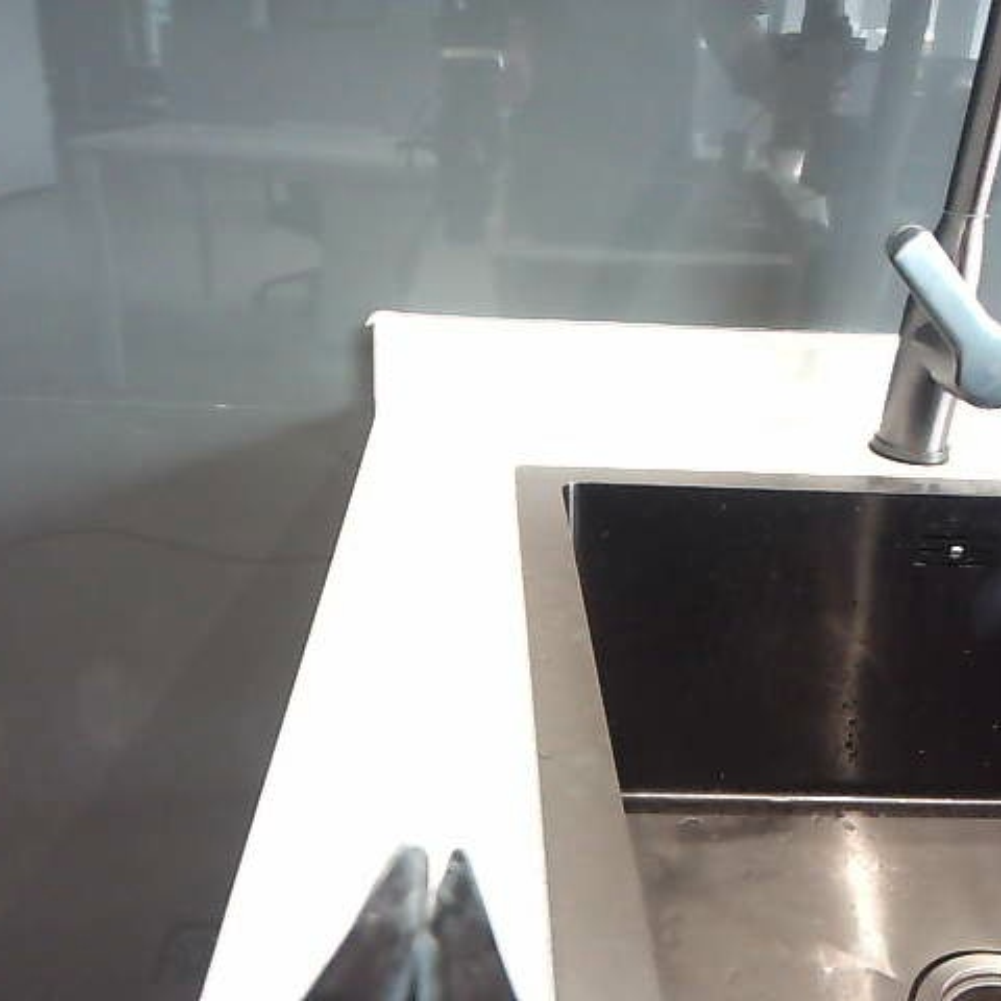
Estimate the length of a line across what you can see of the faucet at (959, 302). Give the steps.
Real size ≈ 22.4 cm
Edge pixels: (947, 456), (982, 42)
Size in the image = sqrt((982 - 947)^2 + (456 - 42)^2) = 415 px
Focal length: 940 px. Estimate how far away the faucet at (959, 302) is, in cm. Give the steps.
Depth = focal length * real size / size in the image = 940 * 22.4 / 415 = 50.7 cm
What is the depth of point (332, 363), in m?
0.622
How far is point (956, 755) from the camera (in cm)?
57.5
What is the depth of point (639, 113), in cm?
57.3
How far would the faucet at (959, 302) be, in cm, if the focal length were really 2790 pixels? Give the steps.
Depth = focal length * real size / size in the image = 2790 * 22.4 / 415 = 150.6 cm
